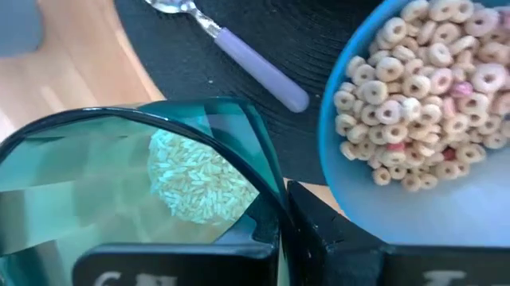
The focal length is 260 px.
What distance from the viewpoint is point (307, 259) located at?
7.1cm

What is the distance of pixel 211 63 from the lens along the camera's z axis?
199 mm

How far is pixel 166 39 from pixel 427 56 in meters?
0.179

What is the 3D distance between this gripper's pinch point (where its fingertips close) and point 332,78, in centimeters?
6.8

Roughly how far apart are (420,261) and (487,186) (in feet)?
0.652

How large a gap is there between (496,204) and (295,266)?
6.73 inches

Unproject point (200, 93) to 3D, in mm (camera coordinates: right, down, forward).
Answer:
(-46, -42, 208)

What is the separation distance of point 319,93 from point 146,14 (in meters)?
0.145

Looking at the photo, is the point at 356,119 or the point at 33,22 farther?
the point at 33,22

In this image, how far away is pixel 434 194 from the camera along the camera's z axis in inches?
7.41

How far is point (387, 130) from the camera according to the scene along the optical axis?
6.12 inches

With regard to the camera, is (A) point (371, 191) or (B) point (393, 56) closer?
(B) point (393, 56)

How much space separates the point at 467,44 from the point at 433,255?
165 millimetres

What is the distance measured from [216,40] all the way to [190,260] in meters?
0.179

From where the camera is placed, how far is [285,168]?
0.718 ft

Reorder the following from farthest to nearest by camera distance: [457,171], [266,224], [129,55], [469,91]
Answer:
[129,55] > [457,171] > [469,91] > [266,224]

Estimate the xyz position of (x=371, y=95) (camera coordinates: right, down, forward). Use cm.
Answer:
(6.8, -3.0, 15.3)

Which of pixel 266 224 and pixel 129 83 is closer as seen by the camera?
pixel 266 224

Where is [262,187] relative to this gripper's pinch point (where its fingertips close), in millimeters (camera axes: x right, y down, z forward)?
(-9, -5, -26)

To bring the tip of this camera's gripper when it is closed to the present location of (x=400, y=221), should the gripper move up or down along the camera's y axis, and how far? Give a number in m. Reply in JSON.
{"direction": "down", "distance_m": 0.033}

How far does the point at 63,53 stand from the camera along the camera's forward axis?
213mm

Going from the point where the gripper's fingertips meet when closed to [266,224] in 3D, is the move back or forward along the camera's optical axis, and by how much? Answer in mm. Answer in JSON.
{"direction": "back", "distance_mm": 42}

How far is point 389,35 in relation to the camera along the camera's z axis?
151 mm

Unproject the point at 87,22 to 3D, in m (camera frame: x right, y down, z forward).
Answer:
(-0.136, -0.098, 0.203)

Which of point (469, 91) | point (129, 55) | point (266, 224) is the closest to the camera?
point (266, 224)

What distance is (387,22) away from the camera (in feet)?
0.492

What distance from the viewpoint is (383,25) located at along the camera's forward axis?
0.499 feet
